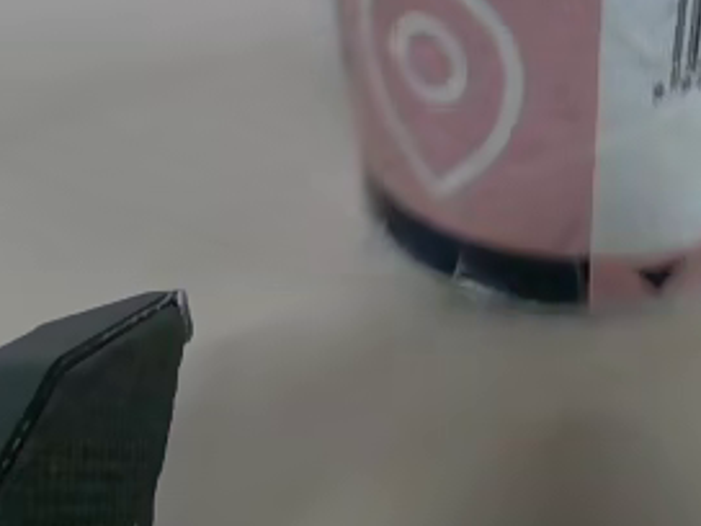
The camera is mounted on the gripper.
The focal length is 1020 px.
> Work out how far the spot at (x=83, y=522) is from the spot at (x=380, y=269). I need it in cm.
6.8 centimetres
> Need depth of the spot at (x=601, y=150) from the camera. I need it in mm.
116 millimetres
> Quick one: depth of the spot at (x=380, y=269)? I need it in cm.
14.0 centimetres
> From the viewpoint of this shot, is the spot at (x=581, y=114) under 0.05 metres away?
No
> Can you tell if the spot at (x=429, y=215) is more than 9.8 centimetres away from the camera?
Yes
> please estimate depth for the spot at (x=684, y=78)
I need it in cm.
11.1 centimetres
